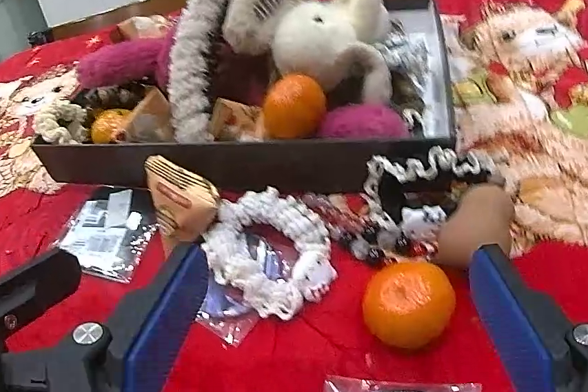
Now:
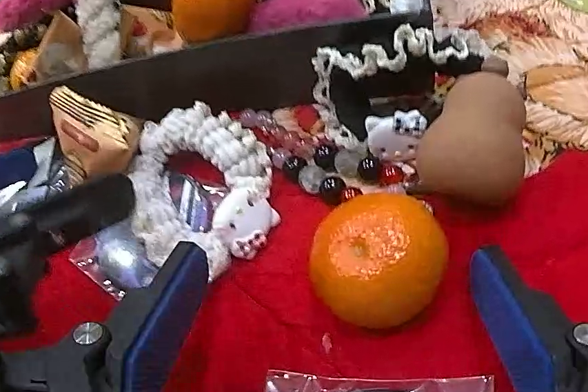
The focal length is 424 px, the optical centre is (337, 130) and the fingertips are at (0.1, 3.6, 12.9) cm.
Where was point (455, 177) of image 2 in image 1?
[462, 254]
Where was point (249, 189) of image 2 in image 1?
[317, 252]
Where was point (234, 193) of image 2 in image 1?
[306, 255]
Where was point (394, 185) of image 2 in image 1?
[420, 258]
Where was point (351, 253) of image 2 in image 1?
[395, 295]
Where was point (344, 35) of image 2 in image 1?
[393, 149]
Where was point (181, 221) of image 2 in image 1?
[262, 272]
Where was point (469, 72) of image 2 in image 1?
[478, 182]
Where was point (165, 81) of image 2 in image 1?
[247, 163]
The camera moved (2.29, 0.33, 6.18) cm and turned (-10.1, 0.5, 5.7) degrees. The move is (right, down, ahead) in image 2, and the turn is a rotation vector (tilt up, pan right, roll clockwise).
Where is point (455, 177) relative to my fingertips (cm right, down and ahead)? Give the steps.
Same point in image 1: (462, 254)
Lens distortion: too large to triangulate
Depth ~ 11.9 cm
Right of the camera = (x - centre x) * depth / focal length = (455 - 337) * 11.9 / 424 = 3.3 cm
Down from the camera = (y - centre y) * depth / focal length = (177 - 130) * 11.9 / 424 = 1.3 cm
From the fingertips = (right, down, depth) - fingertips = (3.3, 1.3, 11.9) - (0.1, 3.6, 12.9) = (3.2, -2.3, -1.0) cm
Between the fingers? no
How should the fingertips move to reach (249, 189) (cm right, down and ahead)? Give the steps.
Same point in image 1: (317, 252)
Lens distortion: small
With the camera's turn undone = (317, 252) rotated by (10.1, -0.5, -5.7) degrees = (322, 176)
Disparity in x = 322 - 249 = 73 px
Pixels from centre = 322 - 337 = -15 px
Depth = (focal length * move right - pixels from centre * move ahead) / disparity = (424 * 2.29 - (-15) * 6.18) / 73 = (970.96 - (-92.7)) / 73 = 1063.66 / 73 = 14.6 cm
Right of the camera = (x - centre x) * depth / focal length = (249 - 337) * 14.6 / 424 = -3.0 cm
Down from the camera = (y - centre y) * depth / focal length = (189 - 130) * 14.6 / 424 = 2.0 cm
From the fingertips = (right, down, depth) - fingertips = (-3.0, 2.0, 14.6) - (0.1, 3.6, 12.9) = (-3.1, -1.6, 1.7) cm
Between the fingers? no
